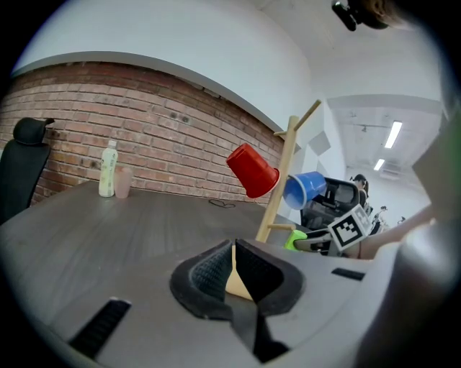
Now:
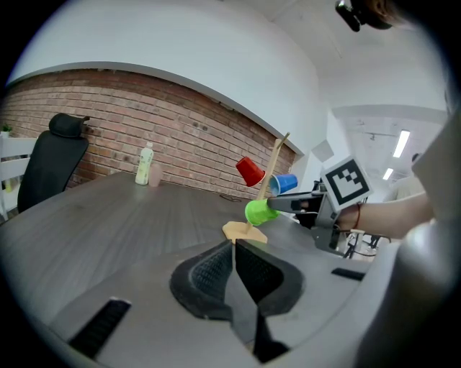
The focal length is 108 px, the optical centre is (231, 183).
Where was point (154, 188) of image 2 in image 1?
[122, 200]
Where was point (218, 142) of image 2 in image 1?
[203, 136]
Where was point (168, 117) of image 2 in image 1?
[140, 109]
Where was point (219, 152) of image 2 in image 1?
[204, 147]
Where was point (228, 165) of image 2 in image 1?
[217, 163]
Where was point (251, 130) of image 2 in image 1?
[242, 121]
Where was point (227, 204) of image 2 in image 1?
[218, 211]
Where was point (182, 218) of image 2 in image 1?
[149, 252]
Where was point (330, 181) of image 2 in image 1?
moved
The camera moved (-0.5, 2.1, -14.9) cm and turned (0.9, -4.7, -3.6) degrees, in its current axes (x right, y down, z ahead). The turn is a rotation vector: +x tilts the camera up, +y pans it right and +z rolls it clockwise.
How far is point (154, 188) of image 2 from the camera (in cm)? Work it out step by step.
In image 1: (122, 200)
Lens distortion: too large to triangulate
Estimated depth: about 49.7 cm
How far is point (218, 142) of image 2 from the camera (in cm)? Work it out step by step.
In image 1: (203, 136)
Lens distortion: small
Corrected for the turn = (203, 136) rotated by (-0.9, 4.7, 3.6) degrees = (215, 137)
Shift in y = 137 - 142 = -5 px, too small to triangulate
Estimated depth: about 79.9 cm
